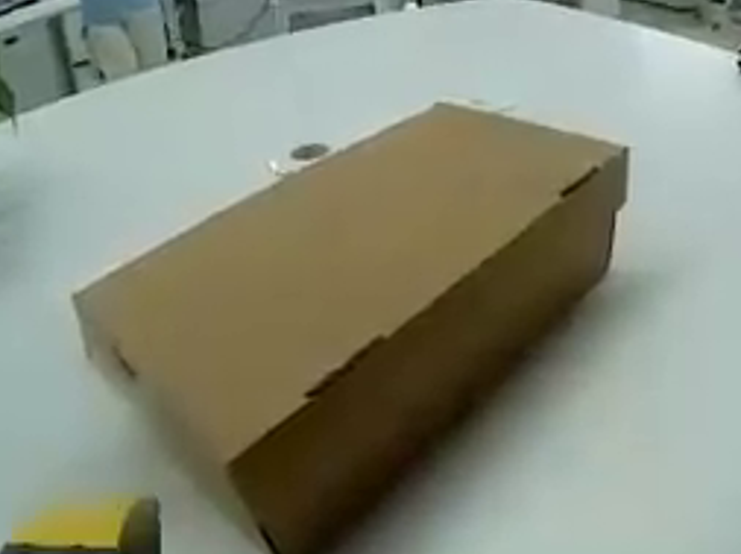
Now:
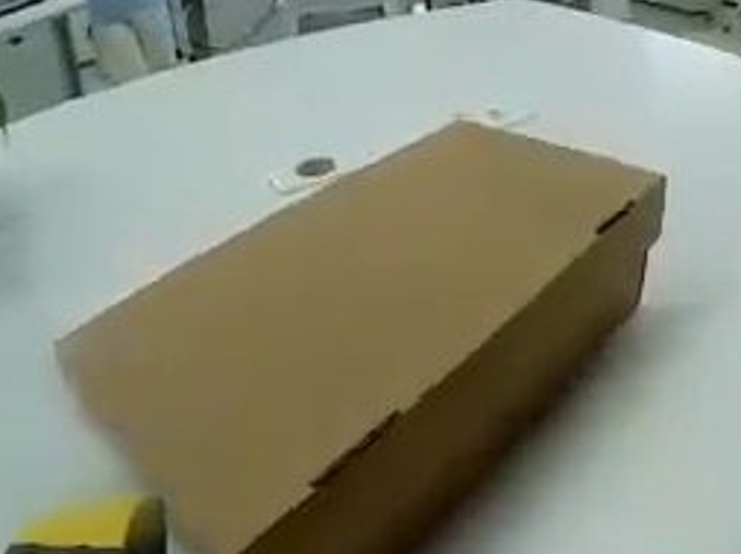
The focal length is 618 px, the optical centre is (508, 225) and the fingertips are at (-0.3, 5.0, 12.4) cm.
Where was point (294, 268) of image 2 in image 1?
[288, 227]
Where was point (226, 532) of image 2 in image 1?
[228, 433]
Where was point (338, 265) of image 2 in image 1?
[328, 224]
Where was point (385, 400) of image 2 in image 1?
[372, 330]
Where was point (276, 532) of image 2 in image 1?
[275, 435]
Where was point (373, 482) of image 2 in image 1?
[361, 404]
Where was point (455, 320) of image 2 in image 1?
[433, 271]
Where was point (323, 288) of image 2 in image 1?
[315, 243]
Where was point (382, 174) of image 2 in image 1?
[365, 152]
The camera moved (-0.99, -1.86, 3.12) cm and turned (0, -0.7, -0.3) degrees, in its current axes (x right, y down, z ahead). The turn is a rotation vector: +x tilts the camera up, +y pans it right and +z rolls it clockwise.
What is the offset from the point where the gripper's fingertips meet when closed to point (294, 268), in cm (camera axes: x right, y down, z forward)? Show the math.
Match in image 1: (288, 227)
Lens distortion: small
Without the rotation = (288, 227) rotated by (0, 0.7, 0.3) degrees = (296, 226)
Shift in y = 226 - 268 = -42 px
Pixels from centre = 226 - 225 = 1 px
Depth = (focal length · move down - pixels from centre · move ahead) / shift = (618 · (-1.86) - 1 · 3.12) / (-42) = (-1149.48 - 3.12) / (-42) = -1152.6 / (-42) = 27.4 cm
Right of the camera ≈ -9.9 cm
Down from the camera ≈ 2.0 cm
Offset = (right, down, depth) - fingertips = (-9.9, 2.0, 27.4) - (-0.3, 5.0, 12.4) = (-9.6, -3.0, 15.0) cm
Between the fingers? no
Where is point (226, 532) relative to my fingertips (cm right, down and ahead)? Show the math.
Match in image 1: (228, 433)
Lens distortion: too large to triangulate
Depth ≈ 15.4 cm
Right of the camera ≈ -8.4 cm
Down from the camera ≈ 9.1 cm
Offset = (right, down, depth) - fingertips = (-8.4, 9.1, 15.4) - (-0.3, 5.0, 12.4) = (-8.1, 4.1, 3.0) cm
Between the fingers? no
